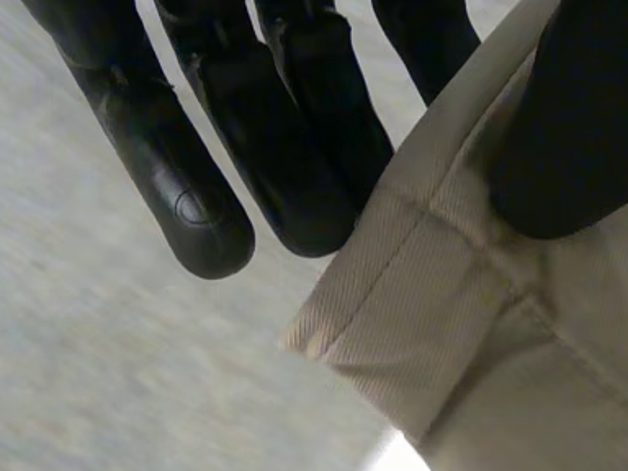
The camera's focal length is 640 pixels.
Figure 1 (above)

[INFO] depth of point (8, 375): 0.515 m
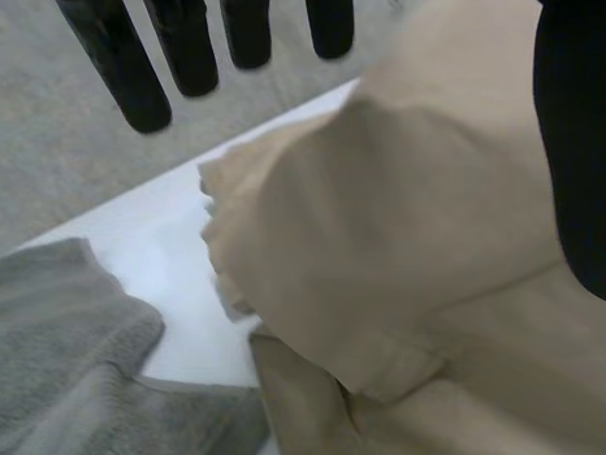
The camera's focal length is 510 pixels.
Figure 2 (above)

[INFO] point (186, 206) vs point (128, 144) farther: Point (128, 144)
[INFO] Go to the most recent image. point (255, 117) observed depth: 0.715 m
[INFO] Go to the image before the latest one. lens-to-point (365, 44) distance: 0.604 m
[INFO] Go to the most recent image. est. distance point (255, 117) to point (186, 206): 0.231 m
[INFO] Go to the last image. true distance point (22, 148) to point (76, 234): 0.126 m
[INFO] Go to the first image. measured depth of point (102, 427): 0.521 m
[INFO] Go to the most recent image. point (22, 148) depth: 0.620 m
